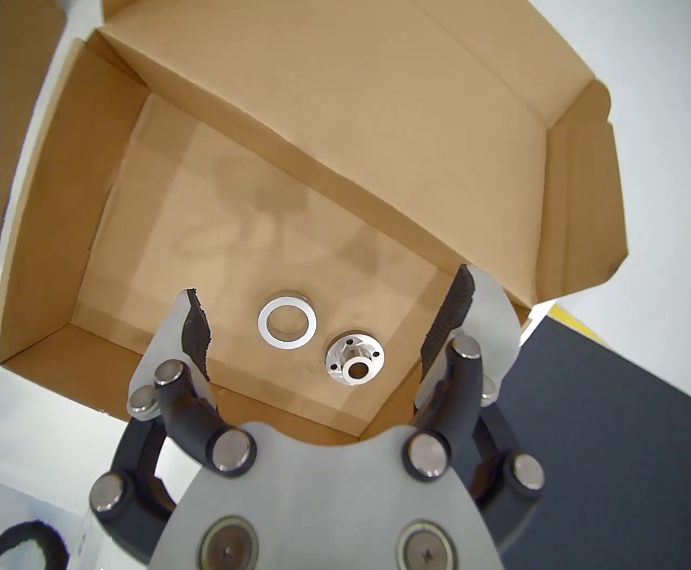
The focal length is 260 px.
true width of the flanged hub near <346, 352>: 5.5 centimetres
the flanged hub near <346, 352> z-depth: 23.8 centimetres
